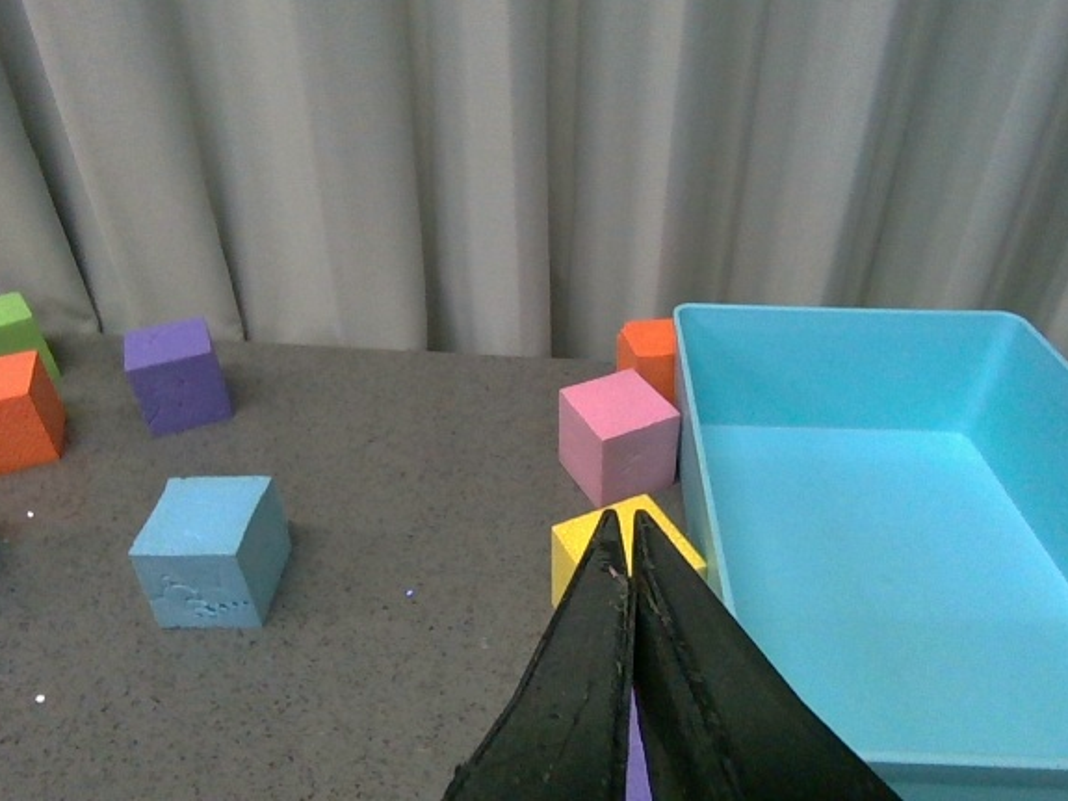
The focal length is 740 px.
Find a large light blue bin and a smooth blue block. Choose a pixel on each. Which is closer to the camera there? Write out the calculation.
Large light blue bin: pixel (909, 484), depth ≈ 50.9 cm
Smooth blue block: pixel (212, 549), depth ≈ 37.7 cm
Depths: 37.7 < 50.9
Closer to the camera: smooth blue block
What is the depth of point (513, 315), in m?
0.647
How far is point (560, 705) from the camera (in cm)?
6.7
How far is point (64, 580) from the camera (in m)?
0.440
